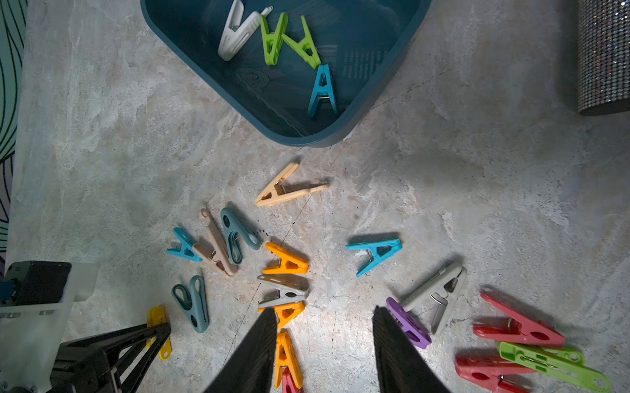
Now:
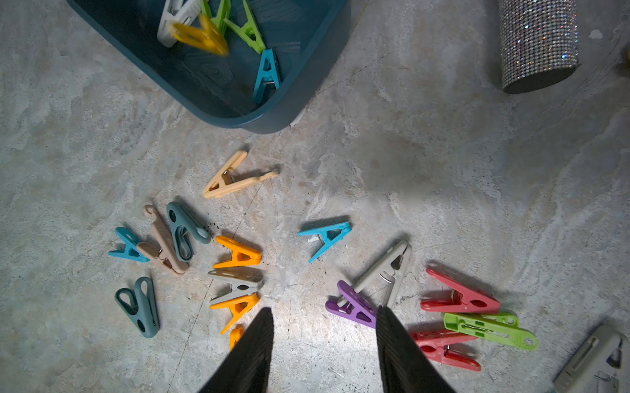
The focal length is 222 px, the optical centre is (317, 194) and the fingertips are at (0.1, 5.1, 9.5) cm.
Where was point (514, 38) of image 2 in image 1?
[597, 58]
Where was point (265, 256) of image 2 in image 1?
[312, 266]
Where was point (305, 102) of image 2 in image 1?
[360, 118]
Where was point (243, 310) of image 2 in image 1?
[290, 317]
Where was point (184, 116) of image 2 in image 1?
[239, 127]
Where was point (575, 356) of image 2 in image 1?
out of view
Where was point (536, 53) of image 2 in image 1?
[627, 77]
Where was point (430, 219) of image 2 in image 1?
[487, 243]
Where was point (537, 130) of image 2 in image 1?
[615, 156]
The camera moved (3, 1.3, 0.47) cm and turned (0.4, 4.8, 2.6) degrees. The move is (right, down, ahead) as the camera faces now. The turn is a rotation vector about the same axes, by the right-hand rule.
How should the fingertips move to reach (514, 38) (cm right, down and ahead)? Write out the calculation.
In image 1: (597, 58)
Lens distortion: small
With the camera's turn undone = (597, 58) rotated by (-0.4, -4.8, -2.6) degrees = (547, 61)
Parallax in x = 547 - 514 = 33 px
Pixels from centre = 547 - 317 = 230 px
Depth = (focal length * move right - pixels from centre * move ahead) / parallax = (222 * 3 - 230 * 0.47) / 33 = (666 - 108.1) / 33 = 557.9 / 33 = 16.9 cm
Right of the camera: about 15.0 cm
Down from the camera: about -11.2 cm
Offset = (right, down, depth) - fingertips = (15.0, -11.2, 16.9) - (0.1, 5.1, 9.5) = (14.9, -16.3, 7.4) cm
Between the fingers? no
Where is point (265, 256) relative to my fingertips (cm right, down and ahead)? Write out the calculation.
In image 1: (312, 266)
Lens distortion: small
With the camera's turn undone = (312, 266) rotated by (-0.4, -4.8, -2.6) degrees = (297, 269)
Parallax in x = 297 - 265 = 32 px
Pixels from centre = 297 - 317 = -20 px
Depth = (focal length * move right - pixels from centre * move ahead) / parallax = (222 * 3 - (-20) * 0.47) / 32 = (666 - (-9.4)) / 32 = 675.4 / 32 = 21.1 cm
Right of the camera: about -4.9 cm
Down from the camera: about 5.5 cm
Offset = (right, down, depth) - fingertips = (-4.9, 5.5, 21.1) - (0.1, 5.1, 9.5) = (-5.0, 0.4, 11.6) cm
Between the fingers? no
